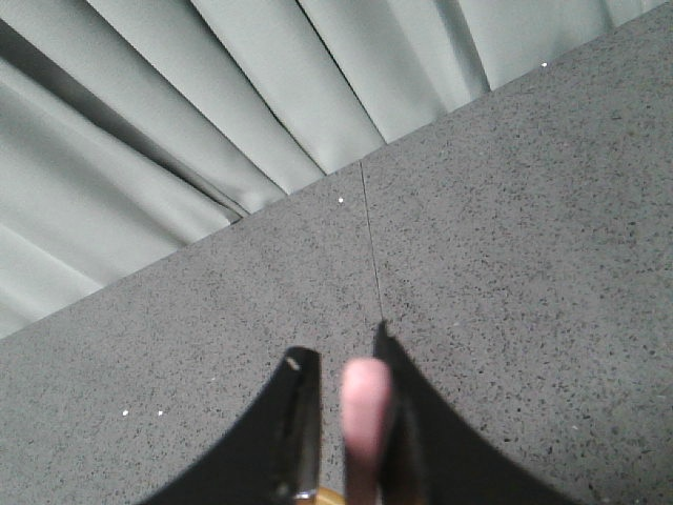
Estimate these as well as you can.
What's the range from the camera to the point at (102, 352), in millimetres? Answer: Depth: 539 millimetres.
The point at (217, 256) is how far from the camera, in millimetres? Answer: 545 millimetres, roughly.
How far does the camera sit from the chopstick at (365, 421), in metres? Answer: 0.087 metres.
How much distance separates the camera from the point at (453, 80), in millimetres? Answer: Its depth is about 475 millimetres.
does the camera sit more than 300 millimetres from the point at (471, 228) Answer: yes
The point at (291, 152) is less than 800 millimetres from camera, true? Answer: yes
